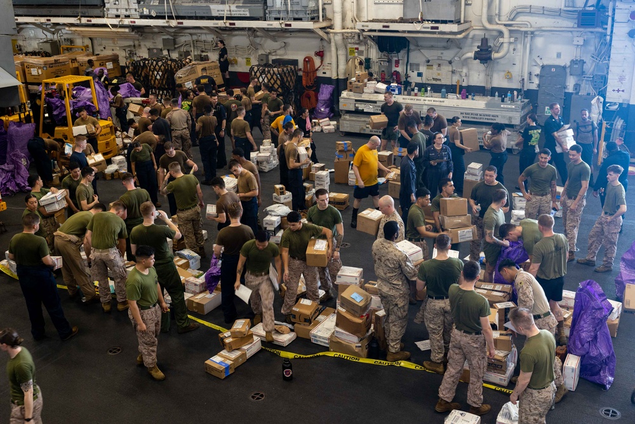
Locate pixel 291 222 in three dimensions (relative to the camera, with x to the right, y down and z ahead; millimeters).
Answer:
(-337, 133, 7664)

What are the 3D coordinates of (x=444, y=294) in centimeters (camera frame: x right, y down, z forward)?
(146, 95, 675)

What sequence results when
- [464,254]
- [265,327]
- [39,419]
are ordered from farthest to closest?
1. [464,254]
2. [265,327]
3. [39,419]

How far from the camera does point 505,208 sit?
947cm

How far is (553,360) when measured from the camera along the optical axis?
5.54 meters

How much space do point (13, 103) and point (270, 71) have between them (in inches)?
402

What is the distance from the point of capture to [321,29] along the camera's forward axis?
19.0 metres

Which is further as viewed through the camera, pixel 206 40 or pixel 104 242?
pixel 206 40

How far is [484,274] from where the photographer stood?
27.9ft

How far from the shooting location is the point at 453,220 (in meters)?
8.59

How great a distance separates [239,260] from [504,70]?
11.9 m

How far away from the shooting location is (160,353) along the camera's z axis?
25.4 ft

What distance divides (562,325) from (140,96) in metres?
16.2

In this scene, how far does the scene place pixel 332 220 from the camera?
830 cm

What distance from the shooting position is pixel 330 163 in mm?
15586

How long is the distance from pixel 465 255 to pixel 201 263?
180 inches

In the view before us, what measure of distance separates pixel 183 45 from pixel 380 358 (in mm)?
18134

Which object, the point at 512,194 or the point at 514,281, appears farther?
the point at 512,194

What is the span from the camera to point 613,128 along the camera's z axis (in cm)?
1362

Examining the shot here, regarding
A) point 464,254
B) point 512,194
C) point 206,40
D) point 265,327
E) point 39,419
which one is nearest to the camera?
point 39,419

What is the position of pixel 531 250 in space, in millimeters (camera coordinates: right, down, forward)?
(2751, 499, 7527)

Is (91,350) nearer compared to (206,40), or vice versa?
(91,350)

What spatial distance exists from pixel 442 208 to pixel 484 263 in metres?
1.49
